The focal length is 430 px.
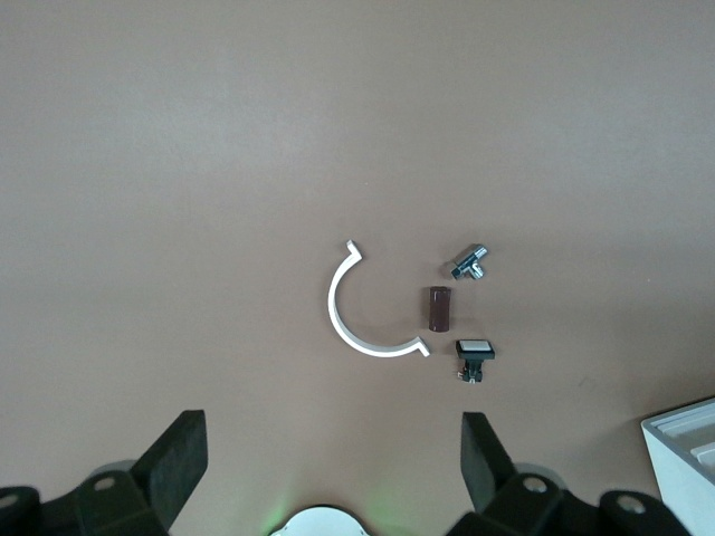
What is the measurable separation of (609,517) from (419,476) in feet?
2.167

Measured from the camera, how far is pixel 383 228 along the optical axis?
2.003 feet

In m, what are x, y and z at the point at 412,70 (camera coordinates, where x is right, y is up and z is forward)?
(0.068, 0.265, 0.565)

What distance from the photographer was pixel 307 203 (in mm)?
606

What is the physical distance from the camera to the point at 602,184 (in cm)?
58.9

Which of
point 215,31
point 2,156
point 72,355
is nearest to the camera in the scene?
point 215,31

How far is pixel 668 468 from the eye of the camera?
24.17 inches

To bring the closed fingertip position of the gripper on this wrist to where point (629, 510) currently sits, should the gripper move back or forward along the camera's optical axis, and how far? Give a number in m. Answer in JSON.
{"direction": "back", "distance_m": 0.070}

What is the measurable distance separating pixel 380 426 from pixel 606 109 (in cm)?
55.3

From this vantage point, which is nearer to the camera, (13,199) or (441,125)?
(441,125)

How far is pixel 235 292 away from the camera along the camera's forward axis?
637 mm

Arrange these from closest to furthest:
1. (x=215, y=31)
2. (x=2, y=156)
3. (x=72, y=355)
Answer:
(x=215, y=31) → (x=2, y=156) → (x=72, y=355)

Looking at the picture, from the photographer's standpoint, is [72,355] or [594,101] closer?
[594,101]

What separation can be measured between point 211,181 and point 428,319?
367mm

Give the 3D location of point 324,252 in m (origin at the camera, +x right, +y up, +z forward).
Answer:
(-0.052, 0.028, 0.620)

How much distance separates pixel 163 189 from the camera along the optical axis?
0.607m

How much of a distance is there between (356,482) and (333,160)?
1.667ft

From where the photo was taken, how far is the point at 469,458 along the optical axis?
14.0cm

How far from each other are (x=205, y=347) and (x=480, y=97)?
0.533 metres

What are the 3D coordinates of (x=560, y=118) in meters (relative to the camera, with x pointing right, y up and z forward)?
(0.265, 0.205, 0.572)

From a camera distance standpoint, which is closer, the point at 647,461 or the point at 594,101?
the point at 594,101

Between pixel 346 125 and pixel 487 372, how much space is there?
0.413 m

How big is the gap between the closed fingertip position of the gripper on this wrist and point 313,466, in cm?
59.1

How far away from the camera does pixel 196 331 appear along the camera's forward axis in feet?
2.138

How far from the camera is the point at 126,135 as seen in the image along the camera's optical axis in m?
0.593

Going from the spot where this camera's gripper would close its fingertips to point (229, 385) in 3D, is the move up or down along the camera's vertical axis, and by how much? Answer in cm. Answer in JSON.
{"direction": "down", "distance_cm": 11.3}

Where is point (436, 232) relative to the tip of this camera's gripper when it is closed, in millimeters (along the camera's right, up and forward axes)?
(116, 119, 445)
